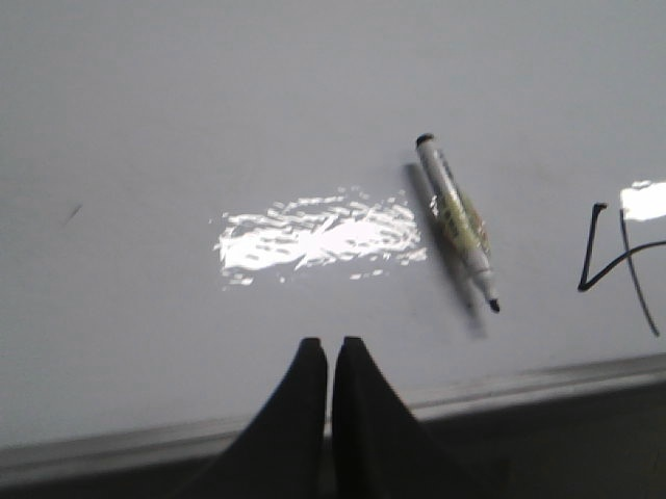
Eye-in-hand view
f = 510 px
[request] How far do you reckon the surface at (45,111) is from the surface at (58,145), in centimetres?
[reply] 2.7 centimetres.
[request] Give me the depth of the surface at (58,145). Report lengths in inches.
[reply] 12.0 inches.
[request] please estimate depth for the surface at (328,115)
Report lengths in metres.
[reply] 0.356 metres.
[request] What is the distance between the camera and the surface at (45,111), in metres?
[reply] 0.313 metres.
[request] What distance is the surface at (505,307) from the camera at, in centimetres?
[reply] 31.0 centimetres.
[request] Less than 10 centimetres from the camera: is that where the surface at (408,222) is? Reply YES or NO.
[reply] NO.
